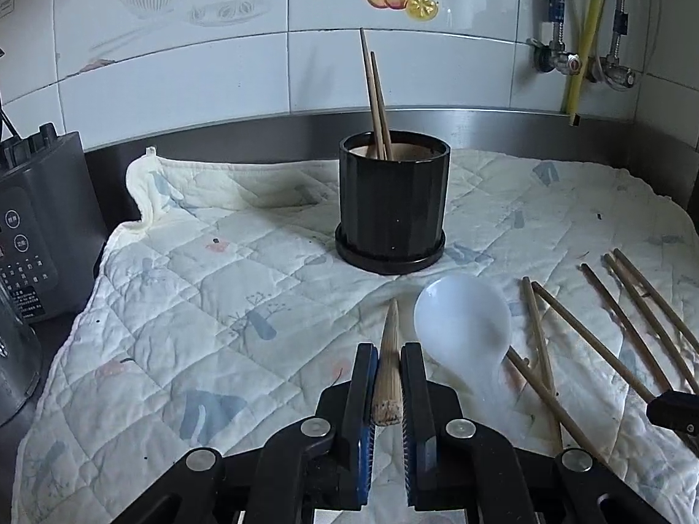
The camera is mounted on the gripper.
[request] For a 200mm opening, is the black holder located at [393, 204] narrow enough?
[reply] yes
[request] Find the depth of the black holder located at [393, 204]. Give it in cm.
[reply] About 32.6cm from the camera.
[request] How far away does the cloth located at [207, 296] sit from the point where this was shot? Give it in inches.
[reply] Its depth is about 12.4in.
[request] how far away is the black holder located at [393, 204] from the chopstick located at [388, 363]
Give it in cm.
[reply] About 22.2cm, straight-line.
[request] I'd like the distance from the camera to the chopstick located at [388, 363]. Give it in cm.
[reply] It's 11.9cm away.
